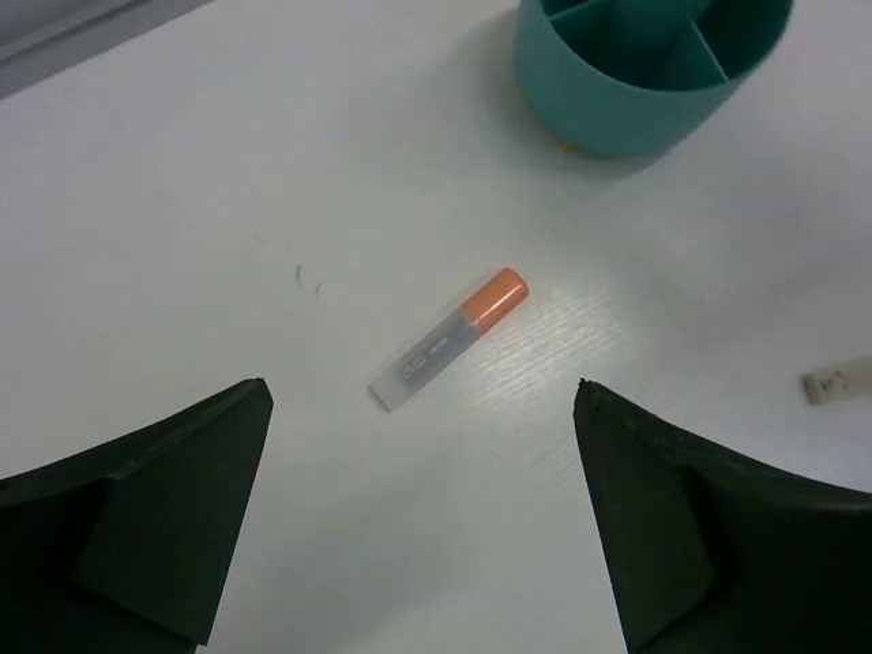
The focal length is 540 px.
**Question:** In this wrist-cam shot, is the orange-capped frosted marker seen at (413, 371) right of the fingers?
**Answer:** No.

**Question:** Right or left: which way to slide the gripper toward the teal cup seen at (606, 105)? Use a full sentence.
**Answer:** In the photo, the teal cup seen at (606, 105) is found to the right of the gripper.

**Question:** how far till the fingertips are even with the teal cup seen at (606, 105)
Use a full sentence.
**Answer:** The gripper's remaining advance to be level with the teal cup seen at (606, 105) is 209 millimetres.

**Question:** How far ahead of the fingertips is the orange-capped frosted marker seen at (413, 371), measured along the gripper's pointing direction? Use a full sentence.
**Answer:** Along the tool axis, the orange-capped frosted marker seen at (413, 371) sits beyond the tool tip by 120 millimetres.

